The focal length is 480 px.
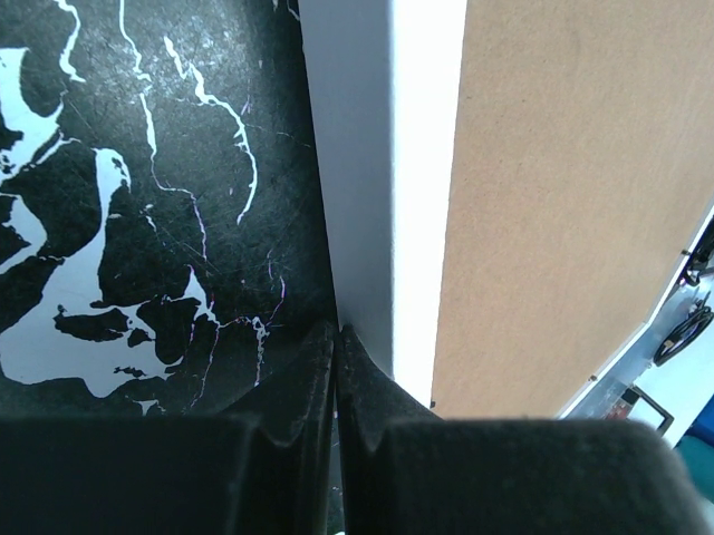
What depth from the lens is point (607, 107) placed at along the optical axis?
6.81 inches

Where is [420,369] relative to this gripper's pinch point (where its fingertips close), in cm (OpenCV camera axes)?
(2.7, 1.2, 0.1)

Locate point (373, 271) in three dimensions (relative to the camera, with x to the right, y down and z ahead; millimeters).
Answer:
(4, 1, 118)

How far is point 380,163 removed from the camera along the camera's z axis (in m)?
0.095

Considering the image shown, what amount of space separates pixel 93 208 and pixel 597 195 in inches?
7.64

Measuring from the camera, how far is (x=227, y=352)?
12.5 cm

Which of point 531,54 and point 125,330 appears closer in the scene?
point 125,330

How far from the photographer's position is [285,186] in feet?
0.362

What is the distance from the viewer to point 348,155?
101mm

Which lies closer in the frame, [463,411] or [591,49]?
[591,49]

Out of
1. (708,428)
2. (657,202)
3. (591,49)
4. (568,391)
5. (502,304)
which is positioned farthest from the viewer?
(708,428)

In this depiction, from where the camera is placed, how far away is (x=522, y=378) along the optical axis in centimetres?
27.2

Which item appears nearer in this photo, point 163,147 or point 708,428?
point 163,147

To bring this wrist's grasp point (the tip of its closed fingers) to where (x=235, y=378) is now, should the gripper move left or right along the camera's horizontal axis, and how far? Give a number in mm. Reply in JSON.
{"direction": "left", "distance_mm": 26}

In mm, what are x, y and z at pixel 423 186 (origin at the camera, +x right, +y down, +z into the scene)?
(14, -17, 102)

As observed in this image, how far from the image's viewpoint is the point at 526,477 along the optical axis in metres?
0.031

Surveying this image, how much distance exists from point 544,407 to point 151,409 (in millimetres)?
305

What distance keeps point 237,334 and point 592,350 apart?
0.319 metres

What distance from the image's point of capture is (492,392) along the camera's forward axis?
24.5 cm

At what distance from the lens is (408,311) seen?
0.412 ft

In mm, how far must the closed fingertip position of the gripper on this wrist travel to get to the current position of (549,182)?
91

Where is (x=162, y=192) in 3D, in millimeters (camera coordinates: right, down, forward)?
(-37, -14, 90)

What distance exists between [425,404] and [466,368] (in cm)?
4.1

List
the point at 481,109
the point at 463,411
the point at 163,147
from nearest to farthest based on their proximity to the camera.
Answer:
the point at 163,147 < the point at 481,109 < the point at 463,411

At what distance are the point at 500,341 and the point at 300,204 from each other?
0.134 meters

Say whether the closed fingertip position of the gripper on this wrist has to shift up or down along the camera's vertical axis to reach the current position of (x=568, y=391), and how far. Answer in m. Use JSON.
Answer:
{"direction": "down", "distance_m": 0.077}

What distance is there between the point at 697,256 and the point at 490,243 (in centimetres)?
58.5
